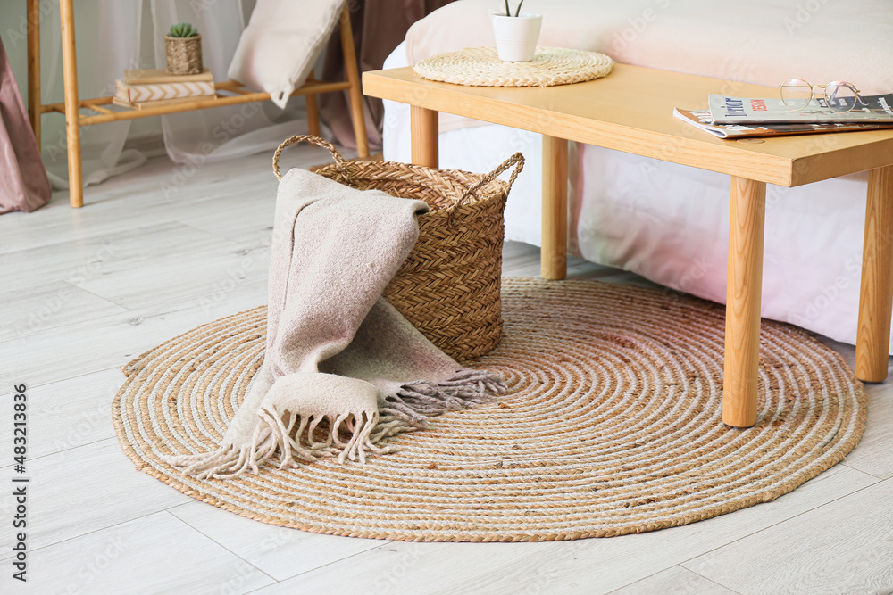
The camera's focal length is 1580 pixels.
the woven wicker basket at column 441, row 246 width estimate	0.3 m
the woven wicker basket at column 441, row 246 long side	0.5 m
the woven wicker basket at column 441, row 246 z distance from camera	2.7 m
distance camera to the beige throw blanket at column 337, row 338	2.7 m
